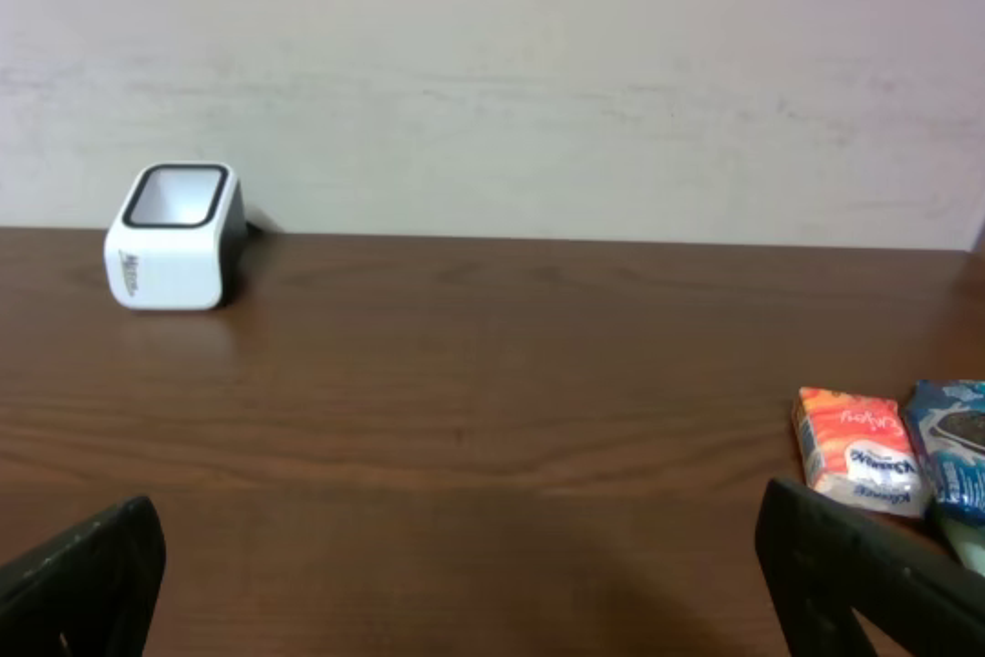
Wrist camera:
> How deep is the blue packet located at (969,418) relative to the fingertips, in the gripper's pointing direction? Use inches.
For the fingertips to be even with the blue packet located at (969,418), the arm must advance 7.2 in.
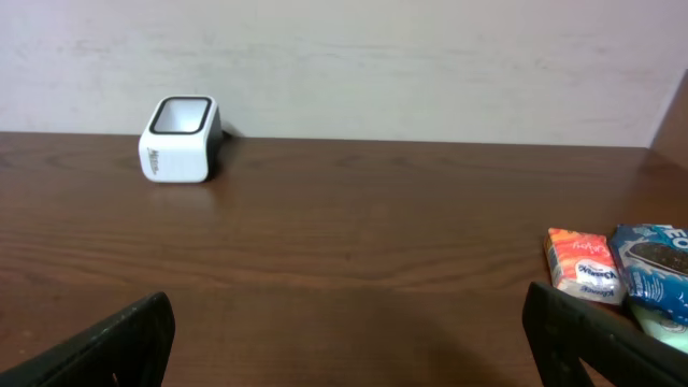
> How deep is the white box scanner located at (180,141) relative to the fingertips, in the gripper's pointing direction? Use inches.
For the fingertips to be even with the white box scanner located at (180,141), the arm must advance 14.0 in.
